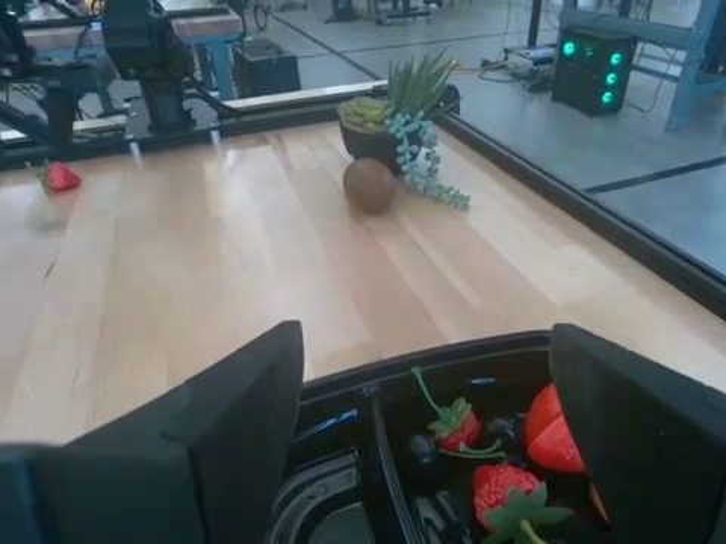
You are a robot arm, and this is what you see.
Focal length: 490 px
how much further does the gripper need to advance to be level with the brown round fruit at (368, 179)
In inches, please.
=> 15.5 inches
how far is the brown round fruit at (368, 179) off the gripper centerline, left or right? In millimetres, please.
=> left by 28 millimetres
